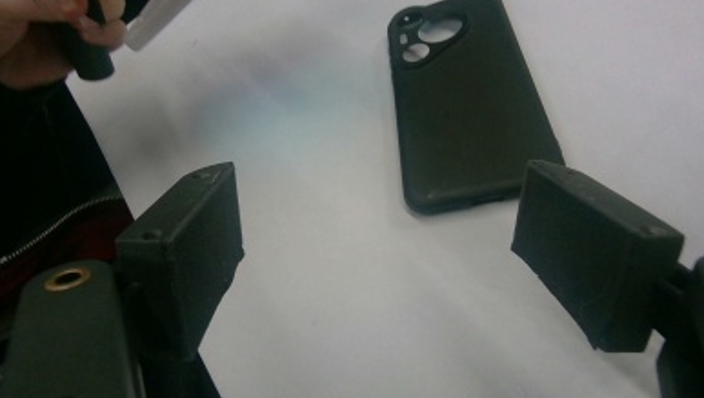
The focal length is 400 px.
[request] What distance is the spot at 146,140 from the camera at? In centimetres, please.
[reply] ~33.6 centimetres
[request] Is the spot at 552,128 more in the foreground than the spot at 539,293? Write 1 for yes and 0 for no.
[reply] 0
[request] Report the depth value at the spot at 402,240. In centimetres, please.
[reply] ~20.1 centimetres
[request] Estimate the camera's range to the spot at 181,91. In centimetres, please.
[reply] ~35.7 centimetres
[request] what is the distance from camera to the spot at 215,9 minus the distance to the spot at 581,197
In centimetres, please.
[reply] ~33.7 centimetres
